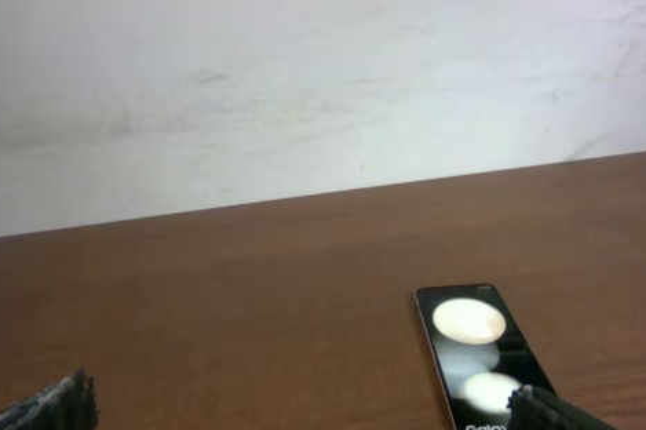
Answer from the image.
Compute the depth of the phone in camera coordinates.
32.7 centimetres.
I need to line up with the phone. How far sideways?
Right: 12.6 centimetres.
